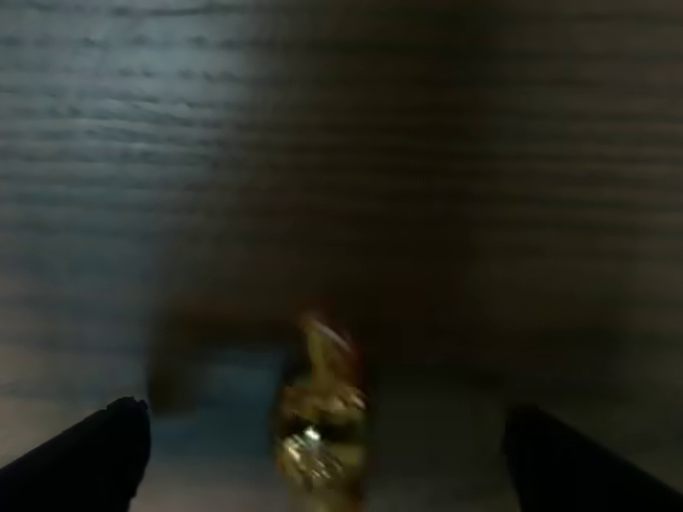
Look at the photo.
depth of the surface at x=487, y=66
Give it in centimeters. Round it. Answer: ~8 centimeters
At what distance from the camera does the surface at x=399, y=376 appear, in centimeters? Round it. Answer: ~10 centimeters
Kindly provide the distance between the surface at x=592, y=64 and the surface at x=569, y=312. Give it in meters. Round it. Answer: ~0.05 meters
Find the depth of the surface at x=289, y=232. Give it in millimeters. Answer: ~91 millimeters
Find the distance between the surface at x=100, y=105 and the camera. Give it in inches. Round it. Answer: ~3 inches
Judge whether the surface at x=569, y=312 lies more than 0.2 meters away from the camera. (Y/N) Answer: N
